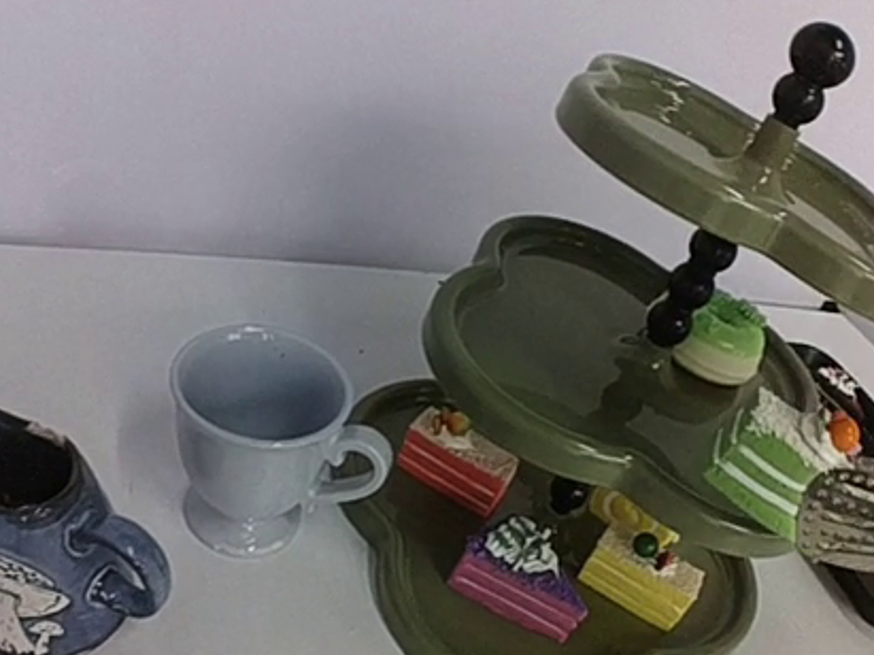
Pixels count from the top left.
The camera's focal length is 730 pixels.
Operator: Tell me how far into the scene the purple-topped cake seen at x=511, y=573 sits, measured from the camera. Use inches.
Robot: approximately 14.4 in
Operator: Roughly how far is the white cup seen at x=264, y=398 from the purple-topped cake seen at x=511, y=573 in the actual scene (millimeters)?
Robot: approximately 156 mm
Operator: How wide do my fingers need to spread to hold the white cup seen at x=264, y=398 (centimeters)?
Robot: approximately 8.7 cm
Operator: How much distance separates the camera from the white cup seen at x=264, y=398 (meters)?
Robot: approximately 0.362 m
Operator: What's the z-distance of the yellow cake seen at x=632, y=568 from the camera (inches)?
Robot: approximately 15.3 in
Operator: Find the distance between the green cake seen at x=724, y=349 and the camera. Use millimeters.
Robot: approximately 362 mm
